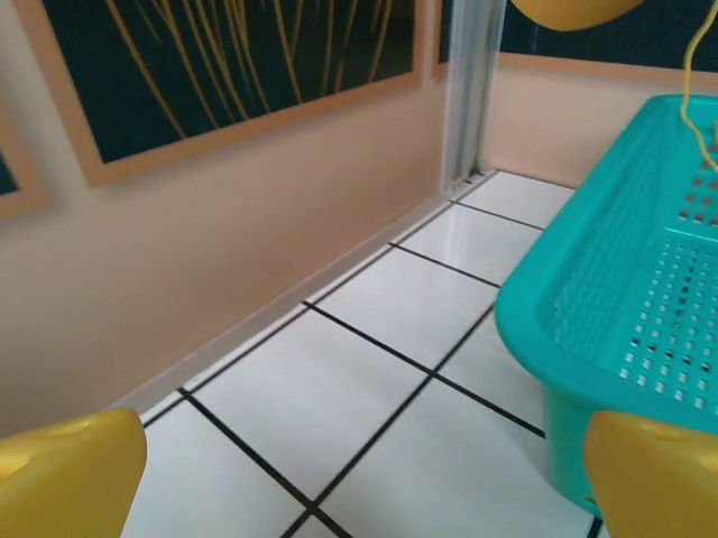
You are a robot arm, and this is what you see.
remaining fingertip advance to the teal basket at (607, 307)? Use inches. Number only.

6

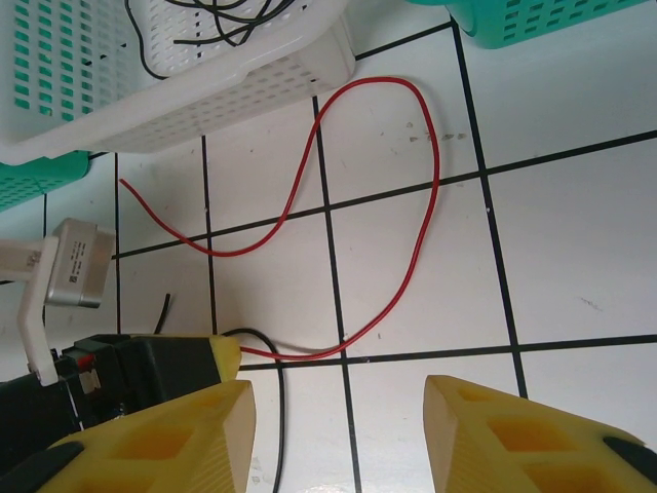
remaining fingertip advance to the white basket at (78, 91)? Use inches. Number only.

10

